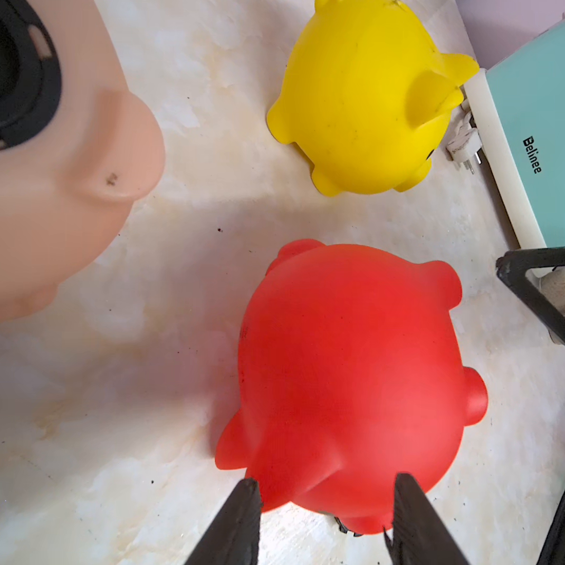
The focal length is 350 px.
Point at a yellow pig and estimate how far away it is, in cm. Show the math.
Position in the image: (369, 95)
Edges: (289, 60), (443, 136)
Span in pixels = sqrt((443 - 289)**2 + (136 - 60)**2) = 172 px
Physical span ~ 10.5 cm
Depth = focal length * physical span / span in pixels = 350 * 10.5 / 172 = 21.4 cm
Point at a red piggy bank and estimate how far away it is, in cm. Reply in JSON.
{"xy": [362, 396], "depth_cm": 12.4}
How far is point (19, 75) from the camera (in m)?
0.079
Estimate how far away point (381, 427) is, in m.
0.123
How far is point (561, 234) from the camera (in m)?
0.452
